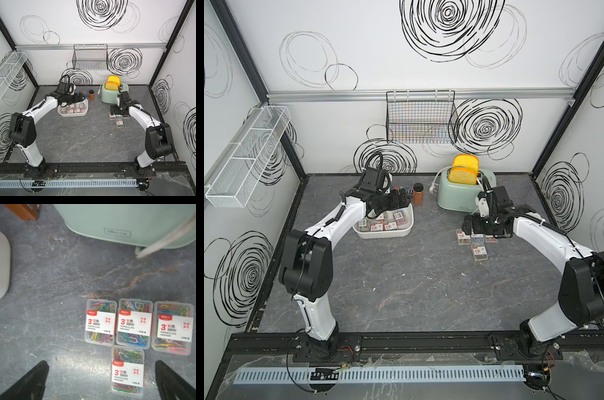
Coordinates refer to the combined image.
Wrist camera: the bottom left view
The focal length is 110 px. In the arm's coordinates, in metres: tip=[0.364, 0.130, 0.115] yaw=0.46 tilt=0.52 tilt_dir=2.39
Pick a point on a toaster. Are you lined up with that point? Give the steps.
Toaster: at (117, 220)
Spot straight below the gripper: (112, 336)
Gap right in the picture ~ 0.010 m
Gap up in the picture ~ 0.144 m
Picture right, in the arm's axes = (cos(yaw), sin(yaw)) = (cos(0.46), sin(0.46)) = (0.896, 0.444)
Picture up, in the arm's axes = (-sin(yaw), cos(yaw)) = (-0.444, 0.896)
Move = gap right * picture right + gap up * picture up = 0.010 * (0.896, 0.444) + 0.144 * (-0.444, 0.896) = (-0.055, 0.133) m
Target = tip + move = (0.364, 0.130) + (-0.055, 0.133) = (0.309, 0.263) m
Length of the move = sqrt((-0.055)**2 + 0.133**2) = 0.144 m
Lined up (within 0.02 m)? 0.144 >= 0.02, so no
